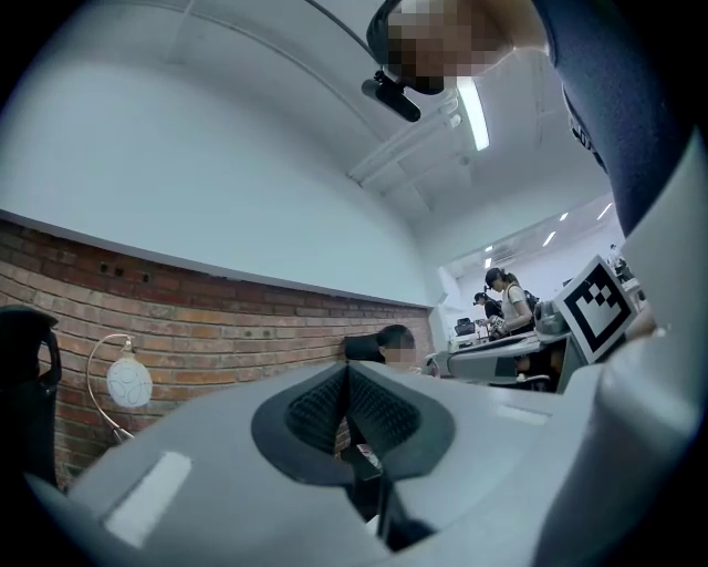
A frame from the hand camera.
The estimated depth of pixel column 350, row 178 from the camera is 1.7 meters.
In this image, the depth of pixel column 430, row 270 is roughly 2.7 meters.
Seen from the camera, pixel column 366, row 157 lies at a depth of 1.5 meters.
